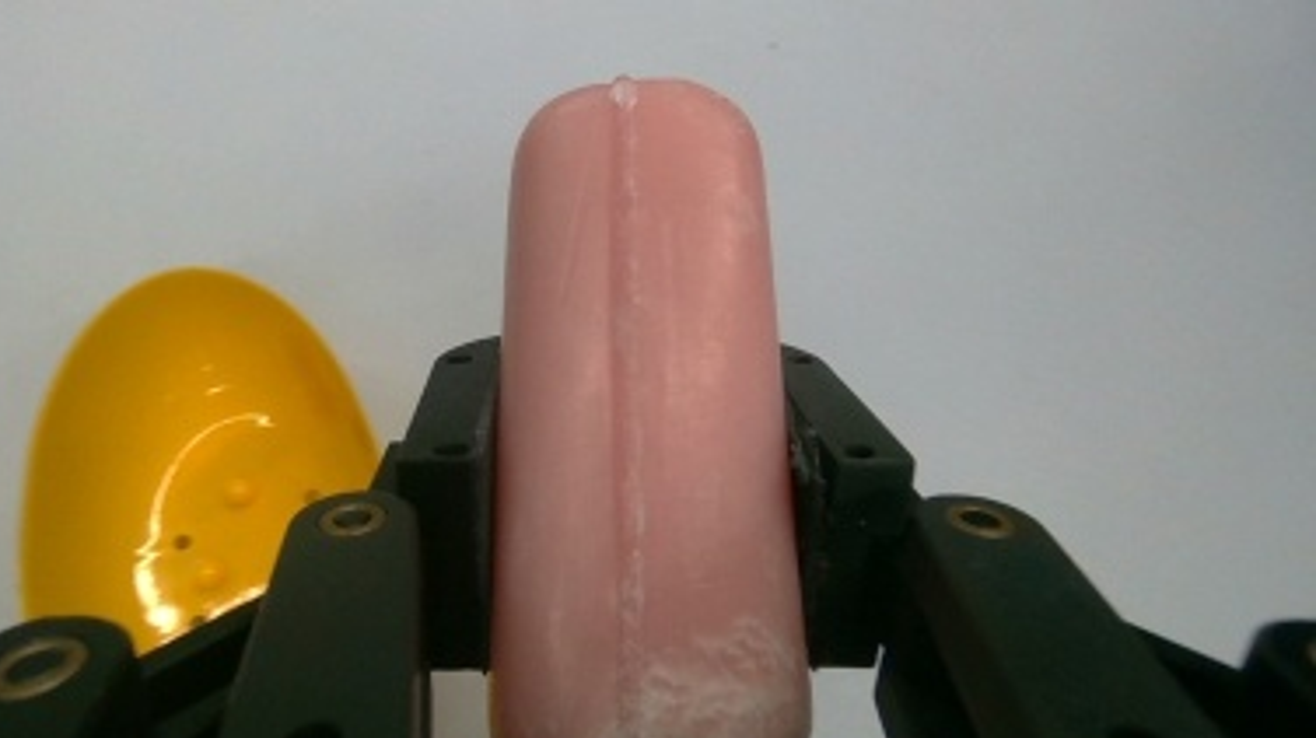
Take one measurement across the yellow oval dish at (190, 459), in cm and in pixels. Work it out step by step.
Real size ≈ 8.1 cm
Edges: (25, 612), (305, 323)
Size in pixels = √((305 − 25)² + (612 − 323)²) = 402 px
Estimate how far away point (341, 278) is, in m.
0.241
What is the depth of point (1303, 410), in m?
0.276
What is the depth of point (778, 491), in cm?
8.4
